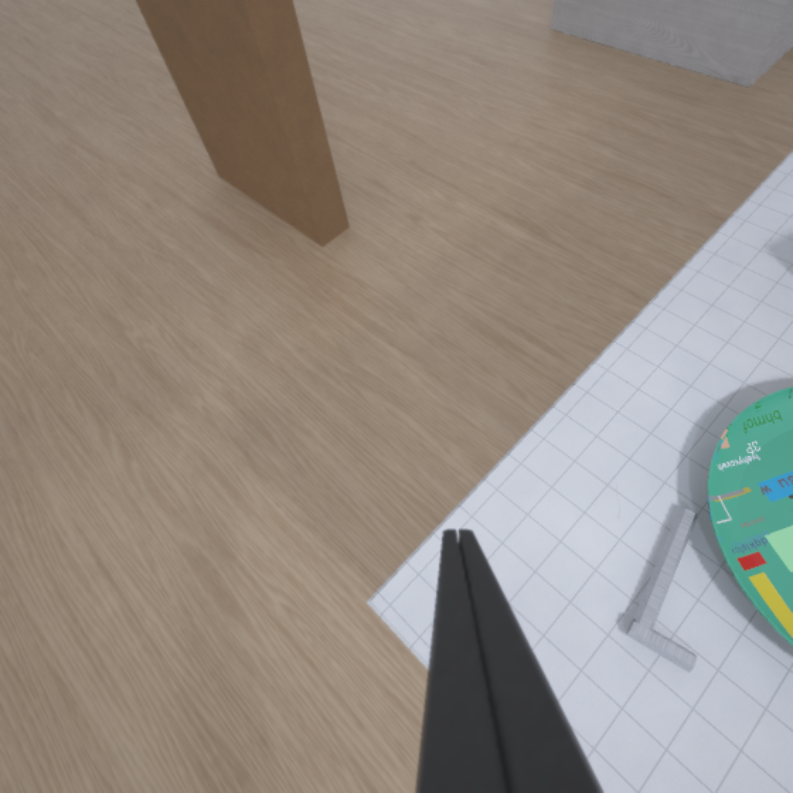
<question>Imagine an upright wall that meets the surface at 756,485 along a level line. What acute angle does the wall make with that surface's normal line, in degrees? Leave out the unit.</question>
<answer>0</answer>
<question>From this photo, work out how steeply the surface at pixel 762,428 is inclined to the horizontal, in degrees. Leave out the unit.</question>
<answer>25</answer>
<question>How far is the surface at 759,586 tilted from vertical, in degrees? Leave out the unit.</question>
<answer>66</answer>
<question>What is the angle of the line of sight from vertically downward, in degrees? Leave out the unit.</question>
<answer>32</answer>
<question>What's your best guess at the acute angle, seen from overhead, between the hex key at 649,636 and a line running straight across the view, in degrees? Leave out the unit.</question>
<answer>56</answer>
